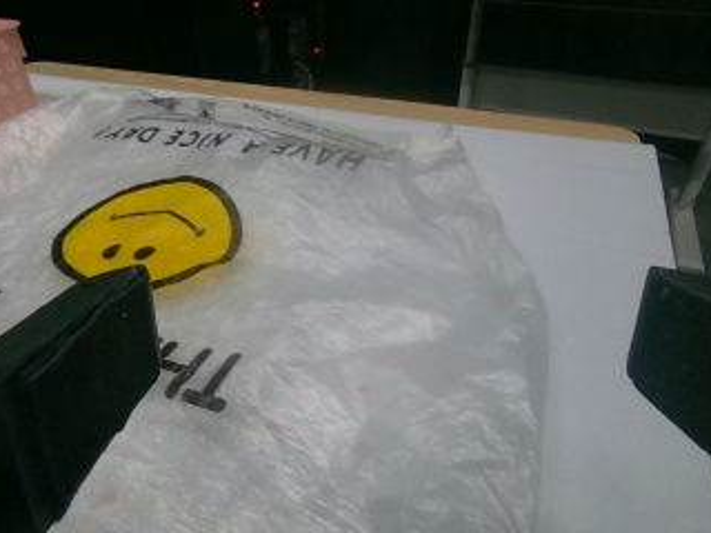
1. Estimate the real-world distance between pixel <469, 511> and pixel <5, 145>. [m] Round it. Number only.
0.4
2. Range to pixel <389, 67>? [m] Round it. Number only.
1.9
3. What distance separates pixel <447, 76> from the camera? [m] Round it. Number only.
1.7
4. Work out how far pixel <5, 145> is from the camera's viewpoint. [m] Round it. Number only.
0.4
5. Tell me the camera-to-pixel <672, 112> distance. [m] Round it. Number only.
1.5
